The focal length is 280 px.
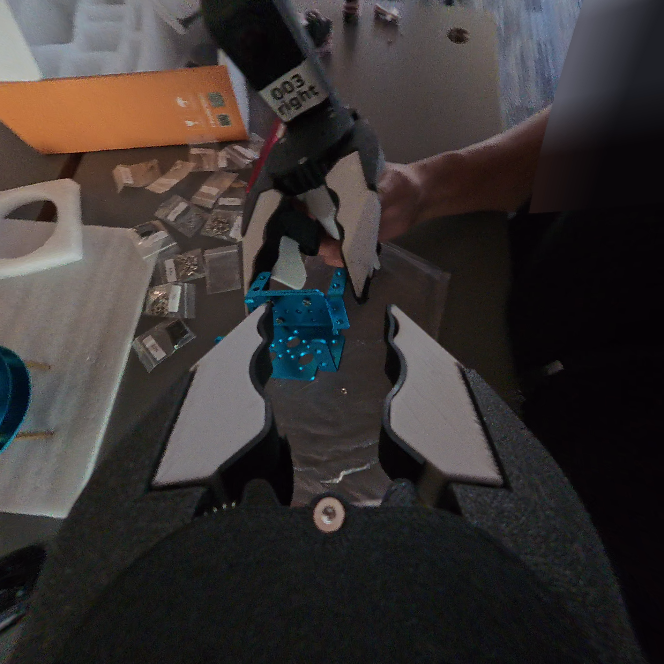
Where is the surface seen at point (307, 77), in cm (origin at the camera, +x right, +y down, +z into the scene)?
(-1.6, -16.6, 18.4)

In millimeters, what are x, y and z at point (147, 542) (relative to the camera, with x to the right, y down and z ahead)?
(-33, 38, 51)

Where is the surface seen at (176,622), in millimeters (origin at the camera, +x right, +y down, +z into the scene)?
(-22, 41, 40)

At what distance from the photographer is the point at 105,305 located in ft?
1.052

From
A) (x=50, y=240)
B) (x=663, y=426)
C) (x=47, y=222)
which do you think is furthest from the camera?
(x=47, y=222)

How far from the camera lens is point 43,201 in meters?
0.367

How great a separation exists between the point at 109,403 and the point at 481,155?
1.512 ft

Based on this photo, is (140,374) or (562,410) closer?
(562,410)

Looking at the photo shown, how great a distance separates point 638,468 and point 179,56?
26.31 inches

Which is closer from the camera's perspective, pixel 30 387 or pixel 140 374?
pixel 30 387

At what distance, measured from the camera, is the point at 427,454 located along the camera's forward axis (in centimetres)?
6.6

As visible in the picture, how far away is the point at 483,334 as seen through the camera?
1.040 feet

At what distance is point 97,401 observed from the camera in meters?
0.290

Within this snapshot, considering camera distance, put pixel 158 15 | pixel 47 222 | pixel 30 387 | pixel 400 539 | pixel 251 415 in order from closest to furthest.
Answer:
1. pixel 400 539
2. pixel 251 415
3. pixel 30 387
4. pixel 47 222
5. pixel 158 15

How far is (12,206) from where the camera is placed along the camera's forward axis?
35.1cm

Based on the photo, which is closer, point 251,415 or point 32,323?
point 251,415

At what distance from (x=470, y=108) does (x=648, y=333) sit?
0.400 meters

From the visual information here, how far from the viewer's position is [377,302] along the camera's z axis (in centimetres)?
32.8

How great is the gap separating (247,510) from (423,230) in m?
0.369

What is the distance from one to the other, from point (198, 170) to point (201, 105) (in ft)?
0.233

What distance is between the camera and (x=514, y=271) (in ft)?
1.109

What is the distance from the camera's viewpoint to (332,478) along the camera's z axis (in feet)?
0.896

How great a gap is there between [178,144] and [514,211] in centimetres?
45.8
